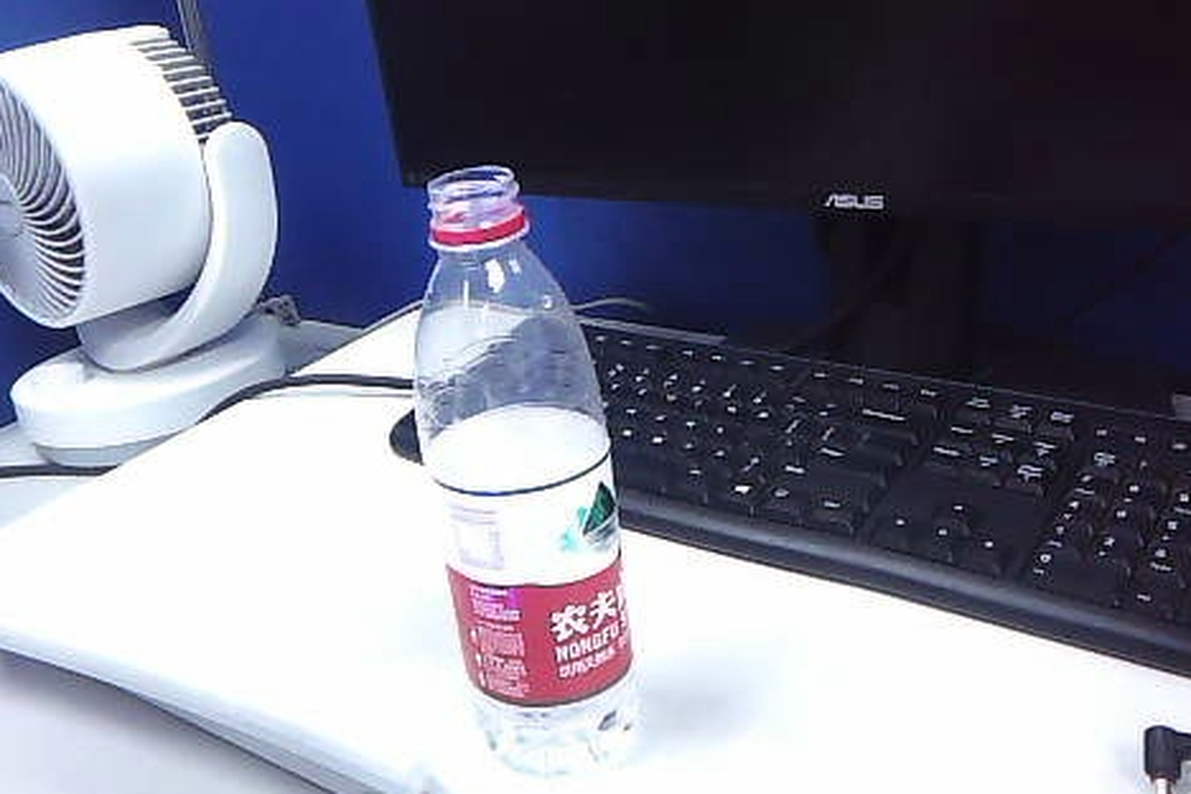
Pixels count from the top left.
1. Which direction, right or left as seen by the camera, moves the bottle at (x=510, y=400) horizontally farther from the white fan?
right
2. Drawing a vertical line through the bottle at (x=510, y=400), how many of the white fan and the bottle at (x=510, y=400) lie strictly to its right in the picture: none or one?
none
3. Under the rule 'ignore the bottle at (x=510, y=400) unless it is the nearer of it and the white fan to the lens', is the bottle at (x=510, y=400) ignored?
no
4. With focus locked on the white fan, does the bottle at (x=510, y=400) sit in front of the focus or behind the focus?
in front of the focus
